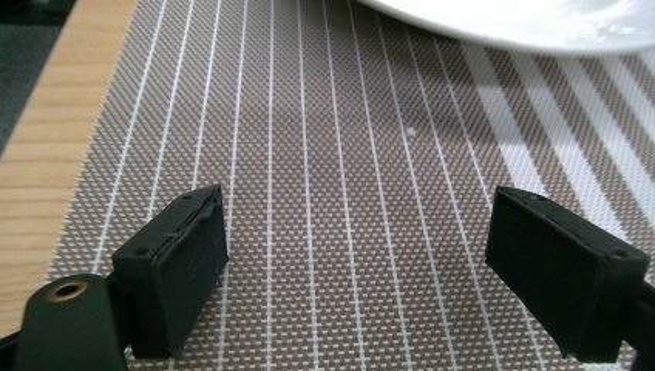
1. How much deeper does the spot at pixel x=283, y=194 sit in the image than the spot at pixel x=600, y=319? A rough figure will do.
5 cm
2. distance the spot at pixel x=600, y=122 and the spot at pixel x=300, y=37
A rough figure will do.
13 cm
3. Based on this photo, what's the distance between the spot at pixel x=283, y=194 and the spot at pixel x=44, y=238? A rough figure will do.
7 cm
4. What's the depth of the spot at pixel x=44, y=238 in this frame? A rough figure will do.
10 cm
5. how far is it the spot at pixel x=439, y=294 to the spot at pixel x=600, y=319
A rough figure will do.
4 cm
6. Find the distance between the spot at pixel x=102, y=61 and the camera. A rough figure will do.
14 cm
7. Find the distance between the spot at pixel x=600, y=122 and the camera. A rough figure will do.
14 cm
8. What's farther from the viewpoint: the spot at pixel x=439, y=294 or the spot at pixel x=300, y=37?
the spot at pixel x=300, y=37
